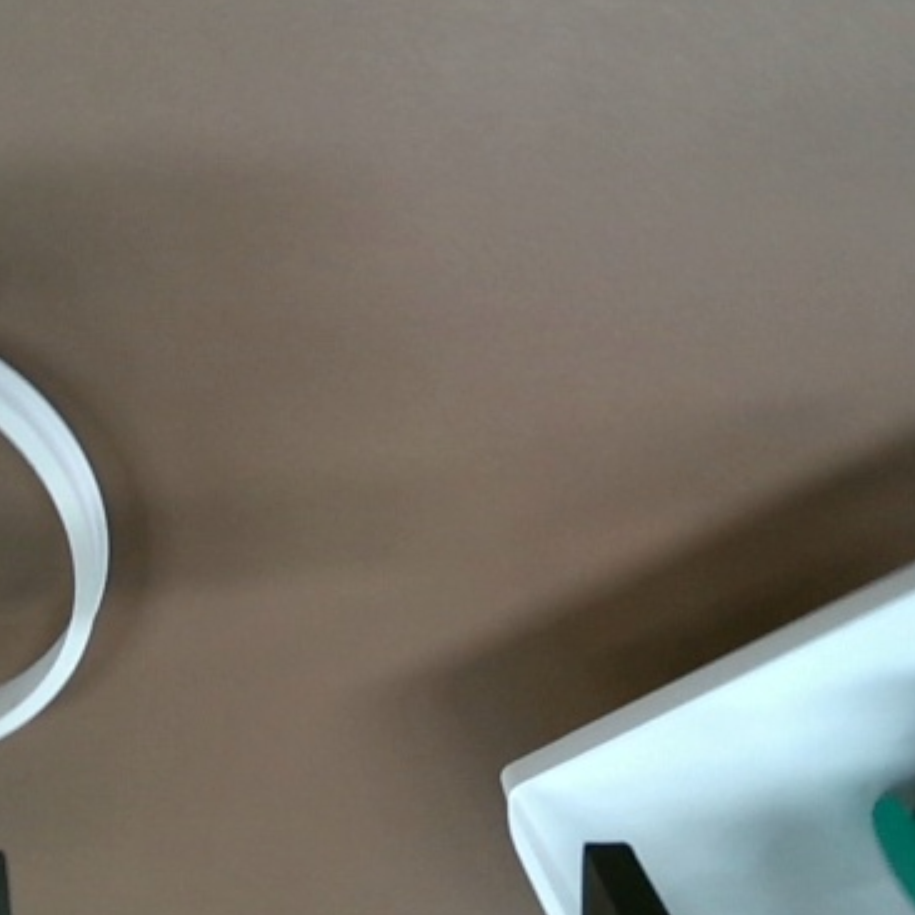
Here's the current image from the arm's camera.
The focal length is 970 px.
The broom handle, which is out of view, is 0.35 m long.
Relative to the gripper's current aim, how far over and up or down is the point located at (86, 546)? Left 8.1 centimeters, then up 3.4 centimeters.
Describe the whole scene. The camera looks at a plain brown surface with soft shadows across it. A white ring-shaped object is cut off by the left edge, and a white open container with part of a green object showing fills the lower right corner. Dark parts that look like gripper tips show along the bottom edge.
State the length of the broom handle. 0.35 m
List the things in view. A white ring-shaped object, a white open tray or box, part of a green object, and dark gripper tips are on or above a brown surface.
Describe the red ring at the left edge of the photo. The ring-shaped object at the left edge is white, not red, and only part of it is in view.
How far is it, along the gripper's heading, from the fingertips to the point located at (86, 546)? 15.7 centimeters.
